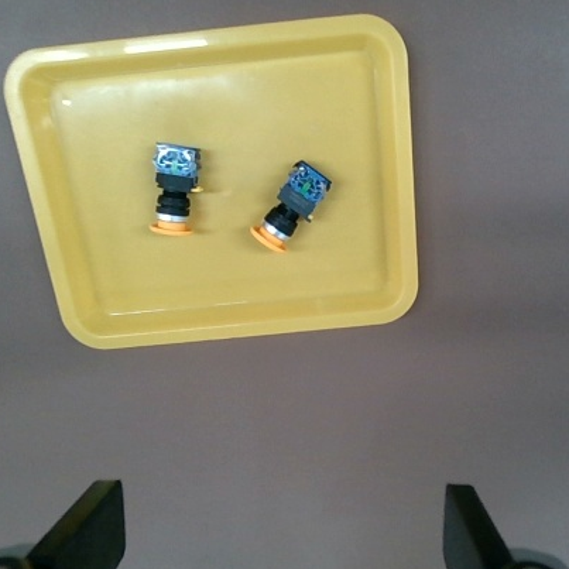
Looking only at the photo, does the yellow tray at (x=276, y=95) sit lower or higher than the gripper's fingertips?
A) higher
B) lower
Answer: A
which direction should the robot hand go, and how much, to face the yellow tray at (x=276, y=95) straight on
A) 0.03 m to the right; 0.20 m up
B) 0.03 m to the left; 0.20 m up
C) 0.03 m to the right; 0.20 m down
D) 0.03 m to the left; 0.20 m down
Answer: B
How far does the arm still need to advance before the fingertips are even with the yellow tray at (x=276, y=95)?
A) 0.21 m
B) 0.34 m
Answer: B
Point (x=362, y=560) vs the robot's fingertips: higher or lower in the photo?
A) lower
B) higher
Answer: A
